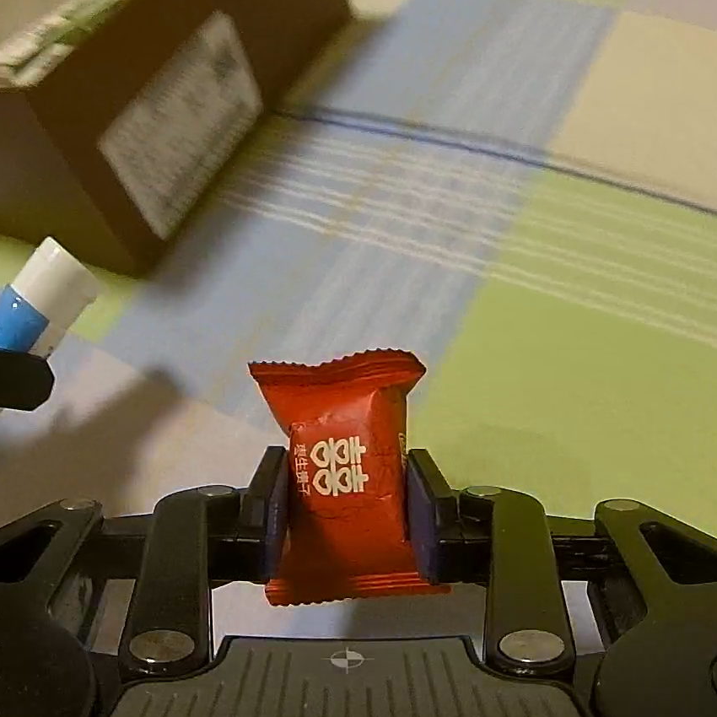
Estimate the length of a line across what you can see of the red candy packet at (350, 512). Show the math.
Actual size ≈ 5.3 cm
Opposite edges: (338, 359), (357, 597)
Size in pixels = √((357 - 338)² + (597 - 359)²) = 239 px
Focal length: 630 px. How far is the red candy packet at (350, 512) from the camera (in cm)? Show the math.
Depth = focal length × actual size / size in pixels = 630 × 5.3 / 239 = 14.0 cm
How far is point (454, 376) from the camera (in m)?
0.234
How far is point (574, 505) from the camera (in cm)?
19.5
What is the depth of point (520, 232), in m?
0.270
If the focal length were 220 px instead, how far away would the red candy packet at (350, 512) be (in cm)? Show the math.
Depth = focal length × actual size / size in pixels = 220 × 5.3 / 239 = 4.9 cm
